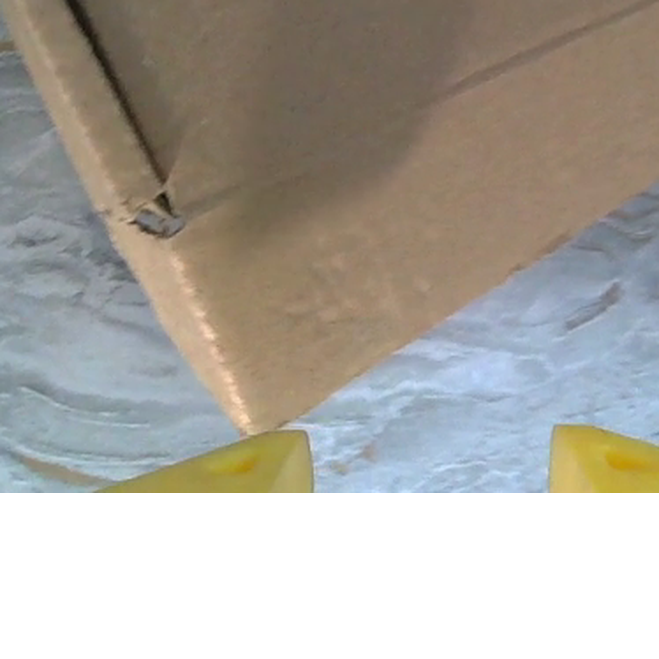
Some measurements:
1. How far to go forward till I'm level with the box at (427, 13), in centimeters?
about 4.8 centimetres
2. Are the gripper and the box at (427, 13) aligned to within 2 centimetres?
no
